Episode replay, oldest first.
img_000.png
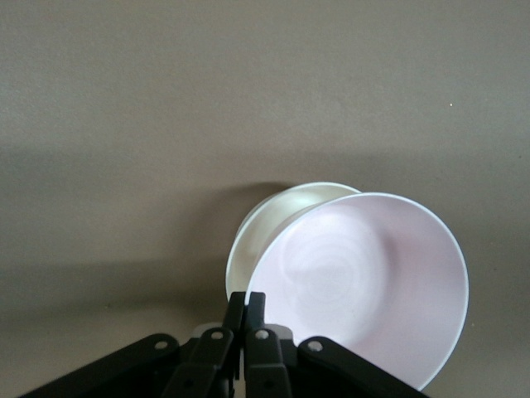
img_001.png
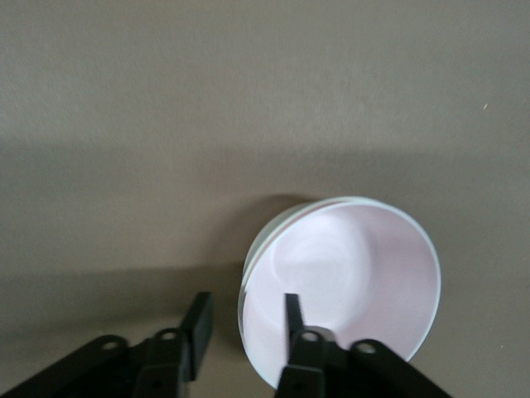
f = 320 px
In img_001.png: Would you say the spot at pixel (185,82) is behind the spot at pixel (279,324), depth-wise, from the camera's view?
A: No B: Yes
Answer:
A
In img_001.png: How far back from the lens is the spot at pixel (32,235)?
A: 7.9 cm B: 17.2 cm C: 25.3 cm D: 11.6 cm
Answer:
B
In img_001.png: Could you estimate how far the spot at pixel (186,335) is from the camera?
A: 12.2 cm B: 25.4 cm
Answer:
A
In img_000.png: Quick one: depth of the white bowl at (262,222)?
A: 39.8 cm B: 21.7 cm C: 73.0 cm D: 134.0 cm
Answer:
B
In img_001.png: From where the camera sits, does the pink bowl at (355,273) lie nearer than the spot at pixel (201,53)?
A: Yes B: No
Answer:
B
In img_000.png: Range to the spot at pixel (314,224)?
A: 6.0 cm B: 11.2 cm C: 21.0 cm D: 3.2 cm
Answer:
C
